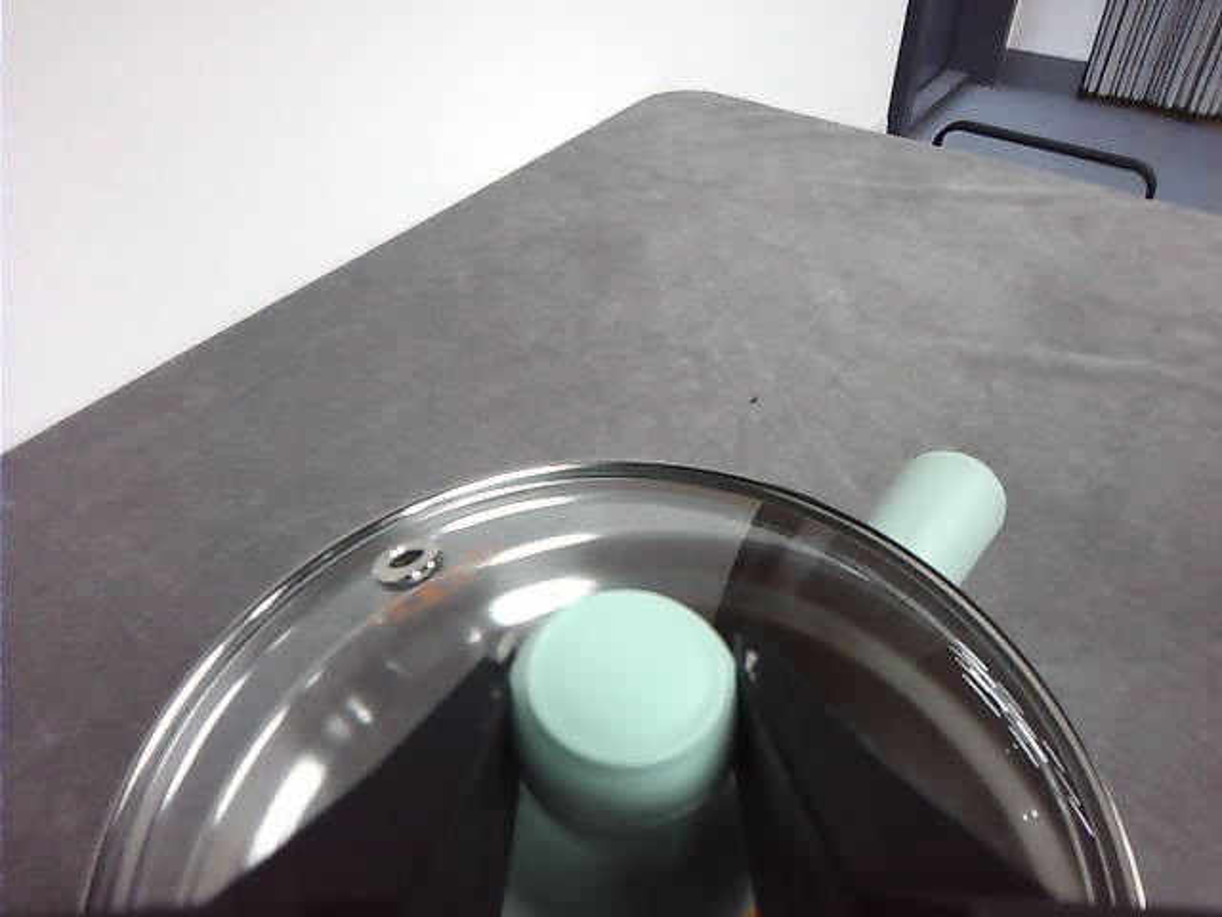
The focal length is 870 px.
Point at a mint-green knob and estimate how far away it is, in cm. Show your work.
Location: (621, 682)
Opposite edges: (622, 591), (622, 828)
Apparent size = 828 - 591 = 237 px
Physical size ≈ 3.0 cm
Depth = focal length * physical size / apparent size = 870 * 3.0 / 237 = 11.0 cm
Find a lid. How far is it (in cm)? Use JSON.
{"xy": [337, 663], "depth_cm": 16.9}
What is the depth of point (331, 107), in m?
0.513
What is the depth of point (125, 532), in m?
0.393
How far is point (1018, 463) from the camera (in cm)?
43.0
